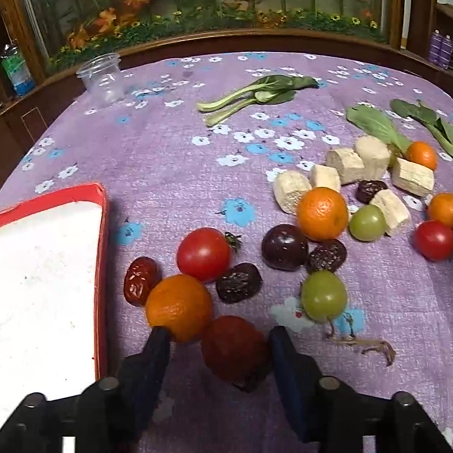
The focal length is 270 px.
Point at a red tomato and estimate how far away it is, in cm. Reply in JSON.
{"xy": [204, 253], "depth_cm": 14.6}
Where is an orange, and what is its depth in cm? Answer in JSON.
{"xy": [320, 211], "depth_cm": 14.9}
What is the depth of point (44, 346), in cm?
14.2
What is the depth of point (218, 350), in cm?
11.5
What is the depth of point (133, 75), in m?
0.442
